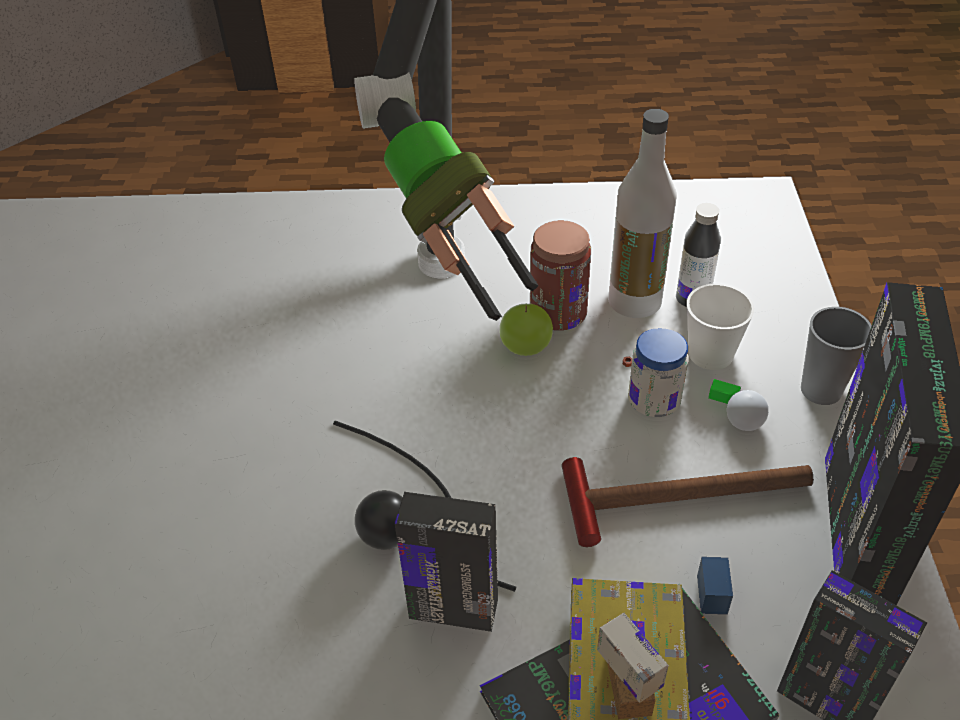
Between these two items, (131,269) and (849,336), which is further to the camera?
(131,269)

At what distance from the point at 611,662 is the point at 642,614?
9.7cm

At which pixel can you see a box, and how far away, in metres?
(896, 442), 0.935 metres

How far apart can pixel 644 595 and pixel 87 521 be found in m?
0.652

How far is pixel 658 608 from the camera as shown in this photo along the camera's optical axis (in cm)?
105.1

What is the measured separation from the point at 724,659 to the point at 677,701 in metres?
0.090

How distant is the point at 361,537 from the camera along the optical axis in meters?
1.136

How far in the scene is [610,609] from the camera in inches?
41.40

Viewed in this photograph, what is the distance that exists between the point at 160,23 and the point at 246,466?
92.20 inches

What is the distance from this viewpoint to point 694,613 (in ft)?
3.548

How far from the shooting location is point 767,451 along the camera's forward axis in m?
1.246

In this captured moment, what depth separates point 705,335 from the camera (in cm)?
129.1

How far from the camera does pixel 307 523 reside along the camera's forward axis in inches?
46.88

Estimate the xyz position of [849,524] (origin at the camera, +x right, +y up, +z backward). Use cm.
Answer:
(39.2, -17.4, -107.9)

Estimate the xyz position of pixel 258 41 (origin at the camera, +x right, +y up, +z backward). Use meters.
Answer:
(-0.667, 0.959, -3.065)

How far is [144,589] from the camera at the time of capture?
1135 millimetres

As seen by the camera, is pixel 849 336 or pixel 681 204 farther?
pixel 681 204

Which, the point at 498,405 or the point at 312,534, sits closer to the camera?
the point at 312,534
